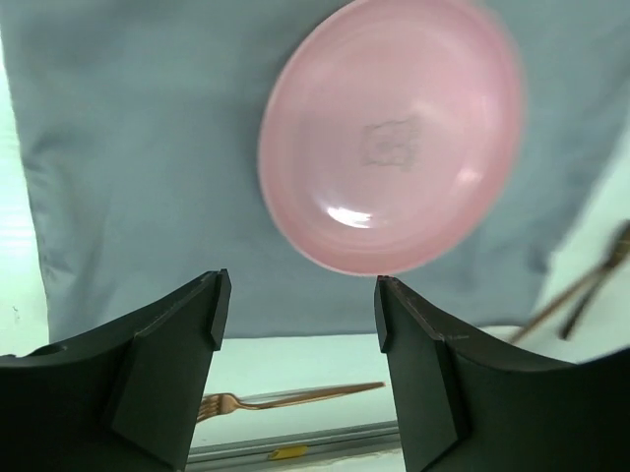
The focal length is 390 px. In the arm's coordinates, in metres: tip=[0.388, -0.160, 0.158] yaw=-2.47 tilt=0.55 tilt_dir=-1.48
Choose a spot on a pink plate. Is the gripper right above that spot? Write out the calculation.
Pink plate: at (390, 132)
Where the gripper would land: (243, 181)
Offset right in the image ≈ 0.110 m
Offset up in the image ≈ 0.030 m
Image right, in the arm's axes = (cos(yaw), sin(yaw)) = (cos(-2.47), sin(-2.47)) = (-0.783, -0.622)
Image up, in the arm's axes = (-sin(yaw), cos(yaw)) = (0.622, -0.783)
Move = offset right × image right + offset up × image up = 0.110 × (-0.783, -0.622) + 0.030 × (0.622, -0.783) = (-0.067, -0.092) m
New position = tip + move = (0.388, -0.160) + (-0.067, -0.092) = (0.321, -0.252) m
Length of the move = √((-0.067)² + (-0.092)²) = 0.114 m
Lined up (within 0.02 m)? 0.114 ≥ 0.02, so no
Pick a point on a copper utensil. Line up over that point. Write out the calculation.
Copper utensil: at (221, 403)
Where the gripper would land: (243, 181)
Offset right in the image ≈ -0.034 m
Offset up in the image ≈ -0.216 m
Image right, in the arm's axes = (cos(yaw), sin(yaw)) = (cos(-2.47), sin(-2.47)) = (-0.783, -0.622)
Image up, in the arm's axes = (-sin(yaw), cos(yaw)) = (0.622, -0.783)
Move = offset right × image right + offset up × image up = -0.034 × (-0.783, -0.622) + (-0.216) × (0.622, -0.783) = (-0.108, 0.190) m
New position = tip + move = (0.388, -0.160) + (-0.108, 0.190) = (0.280, 0.030) m
Length of the move = √((-0.108)² + 0.190²) = 0.219 m
Lined up before the move (within 0.02 m)? 0.219 ≥ 0.02, so no
